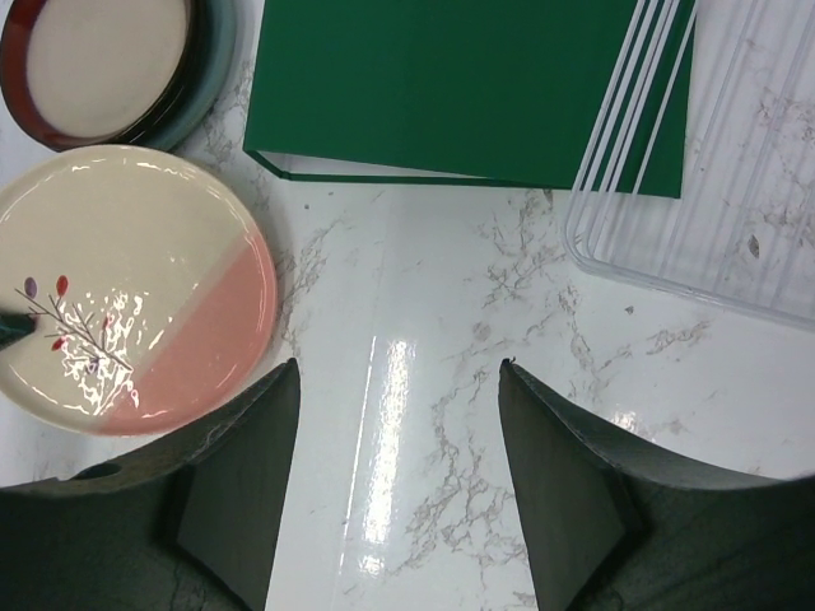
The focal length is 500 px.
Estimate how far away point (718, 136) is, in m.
0.31
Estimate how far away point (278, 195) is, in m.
0.41
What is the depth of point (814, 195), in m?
0.29
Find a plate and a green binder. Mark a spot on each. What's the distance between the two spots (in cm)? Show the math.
Plate: at (136, 260), depth ≈ 37.7 cm
Green binder: at (448, 92), depth ≈ 32.2 cm
Gap across the image ≈ 25.5 cm
Depth gap = 37.7 − 32.2 = 5.5 cm
Straight-line distance = √(gap across the image² + depth gap²) = √(25.5² + 5.5²) = 26.1 cm
